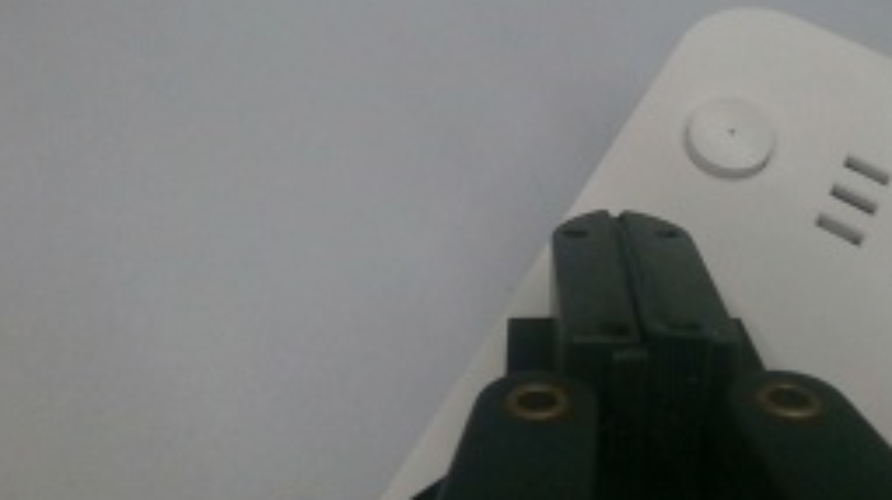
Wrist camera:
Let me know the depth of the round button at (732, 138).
5.0 in
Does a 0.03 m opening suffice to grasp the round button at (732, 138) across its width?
yes
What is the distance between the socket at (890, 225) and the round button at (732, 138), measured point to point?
1.1 in
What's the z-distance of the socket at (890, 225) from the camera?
4.8 in
